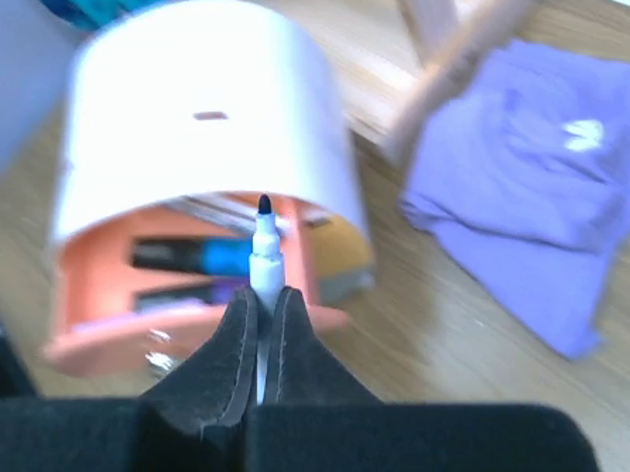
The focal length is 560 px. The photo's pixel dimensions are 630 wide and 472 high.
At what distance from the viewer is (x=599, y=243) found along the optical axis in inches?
17.42

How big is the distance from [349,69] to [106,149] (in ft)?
1.117

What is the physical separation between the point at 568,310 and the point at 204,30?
0.346 meters

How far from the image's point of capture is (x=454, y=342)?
1.578ft

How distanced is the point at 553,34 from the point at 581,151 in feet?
0.558

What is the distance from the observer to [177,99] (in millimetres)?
356

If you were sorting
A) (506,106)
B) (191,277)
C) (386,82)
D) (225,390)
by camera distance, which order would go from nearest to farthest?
(225,390) < (191,277) < (506,106) < (386,82)

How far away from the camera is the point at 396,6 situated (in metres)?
0.626

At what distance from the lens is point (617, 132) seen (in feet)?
1.442

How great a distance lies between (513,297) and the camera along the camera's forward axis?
0.463m

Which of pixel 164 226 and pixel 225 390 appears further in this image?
pixel 164 226

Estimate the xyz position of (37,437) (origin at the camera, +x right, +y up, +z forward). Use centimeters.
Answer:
(-1.7, -1.2, 3.3)

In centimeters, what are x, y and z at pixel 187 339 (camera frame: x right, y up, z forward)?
(-7.5, -6.1, 32.4)

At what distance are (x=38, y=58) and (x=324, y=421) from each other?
36.52 inches

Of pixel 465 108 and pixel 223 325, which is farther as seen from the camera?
pixel 465 108

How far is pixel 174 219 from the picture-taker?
1.307 feet

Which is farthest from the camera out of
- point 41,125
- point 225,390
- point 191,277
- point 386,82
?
point 41,125

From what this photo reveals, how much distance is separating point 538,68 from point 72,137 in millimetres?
403

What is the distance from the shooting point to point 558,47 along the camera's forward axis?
21.24 inches

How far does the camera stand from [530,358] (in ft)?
1.490

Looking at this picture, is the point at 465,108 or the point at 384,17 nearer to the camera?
the point at 465,108

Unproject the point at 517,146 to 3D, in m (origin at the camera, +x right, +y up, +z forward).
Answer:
(0.175, 0.078, 0.484)
